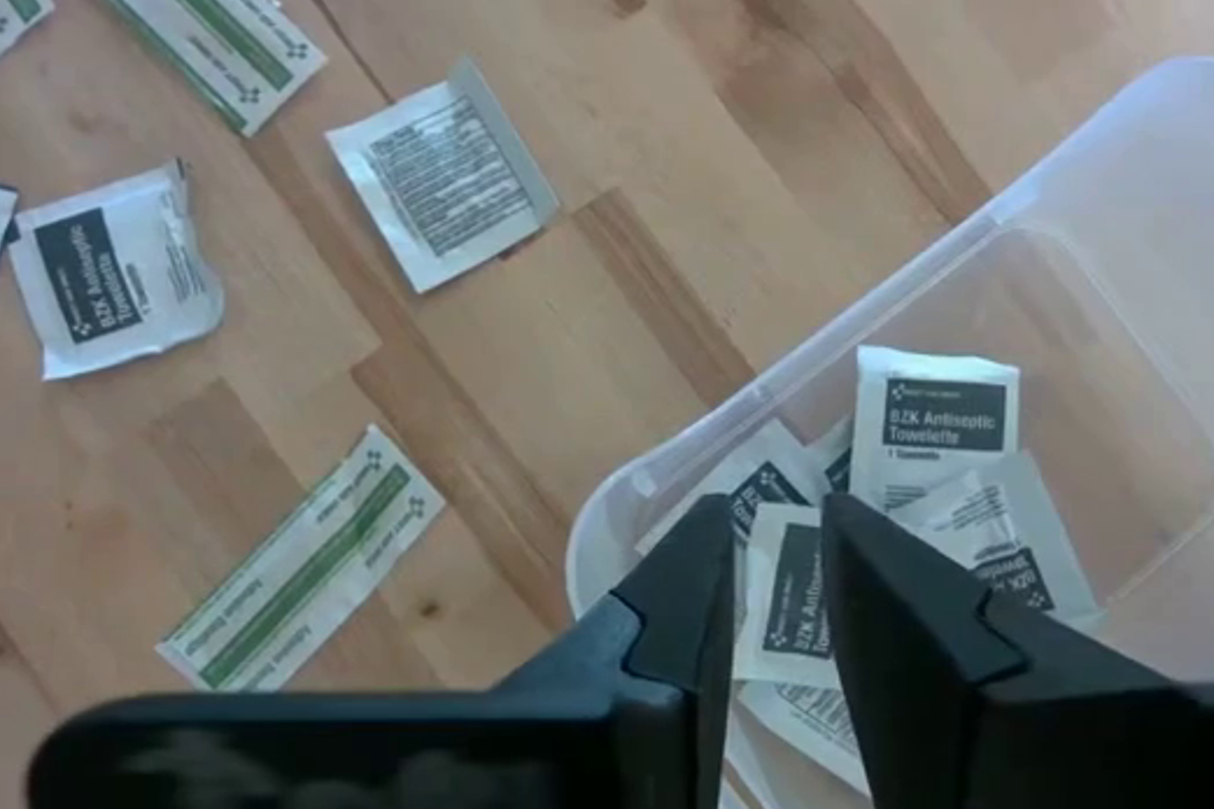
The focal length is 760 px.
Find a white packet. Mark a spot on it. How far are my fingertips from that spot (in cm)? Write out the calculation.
Where the fingertips would meet: pixel (794, 534), depth ≈ 10.9 cm
White packet: pixel (122, 290), depth ≈ 22.3 cm
Forward = object depth - fingertip depth = 22.3 - 10.9 = 11.4 cm
Right of the fingertips ≈ -18.8 cm
Down from the fingertips ≈ -5.2 cm
Straight-line distance = √(forward² + right² + down²) = √(11.4² + (-18.8)² + (-5.2)²) = 22.6 cm
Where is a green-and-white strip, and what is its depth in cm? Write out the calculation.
Position in the image: (322, 560)
Edges: (268, 540), (346, 616)
Size in pixels = √((346 - 268)² + (616 - 540)²) = 109 px
Actual size ≈ 3.2 cm
Depth = focal length · actual size / size in pixels = 760 · 3.2 / 109 = 22.3 cm
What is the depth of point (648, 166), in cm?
24.2
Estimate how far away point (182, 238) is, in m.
0.226
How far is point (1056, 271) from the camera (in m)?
0.250
